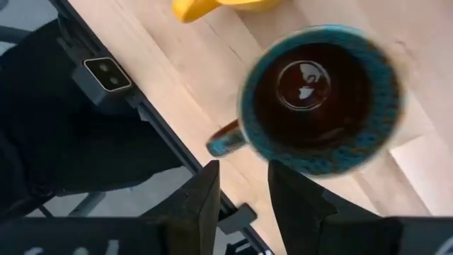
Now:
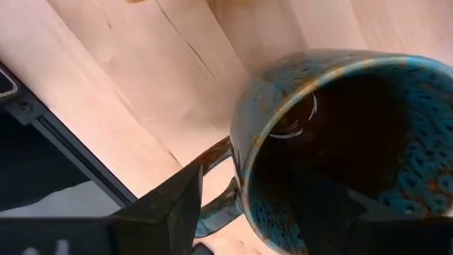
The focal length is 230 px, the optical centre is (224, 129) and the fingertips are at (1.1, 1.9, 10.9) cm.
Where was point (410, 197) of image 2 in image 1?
[372, 132]
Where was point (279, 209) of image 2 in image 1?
[284, 151]
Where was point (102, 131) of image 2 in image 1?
[176, 111]
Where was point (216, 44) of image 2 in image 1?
[248, 44]
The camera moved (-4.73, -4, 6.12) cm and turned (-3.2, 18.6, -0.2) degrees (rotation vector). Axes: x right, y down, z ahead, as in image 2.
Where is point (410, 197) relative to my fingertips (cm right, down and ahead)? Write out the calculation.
Match in image 1: (372, 132)
Lens distortion: small
With the camera's turn undone = (372, 132) rotated by (3.2, -18.6, 0.2) degrees = (282, 120)
Shift in x = 282 - 410 = -128 px
Pixels from centre = 282 - 224 = 58 px
Depth = (focal length * move right - pixels from centre * move ahead) / shift = (230 * (-4.73) - 58 * 6.12) / (-128) = (-1087.9 - 354.96) / (-128) = -1442.86 / (-128) = 11.3 cm
Right of the camera ~ 9.3 cm
Down from the camera ~ 3.4 cm
From the fingertips = (right, down, depth) - fingertips = (9.3, 3.4, 11.3) - (1.1, 1.9, 10.9) = (8.2, 1.5, 0.4) cm
Would closing now pinch that exact spot? no
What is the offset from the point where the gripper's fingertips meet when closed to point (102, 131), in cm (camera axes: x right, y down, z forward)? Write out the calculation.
Match in image 1: (176, 111)
Lens distortion: small
With the camera's turn undone = (176, 111) rotated by (3.2, -18.6, 0.2) degrees = (89, 94)
Shift in y = 94 - 131 = -37 px
Pixels from centre = 94 - 129 = -35 px
Depth = (focal length * move down - pixels from centre * move ahead) / shift = (230 * (-4) - (-35) * 6.12) / (-37) = (-920 - (-214.2)) / (-37) = -705.8 / (-37) = 19.1 cm
Right of the camera = (x - centre x) * depth / focal length = (102 - 224) * 19.1 / 230 = -10.1 cm
Down from the camera = (y - centre y) * depth / focal length = (131 - 129) * 19.1 / 230 = 0.2 cm
From the fingertips = (right, down, depth) - fingertips = (-10.1, 0.2, 19.1) - (1.1, 1.9, 10.9) = (-11.2, -1.7, 8.2) cm
Would closing now pinch that exact spot? no
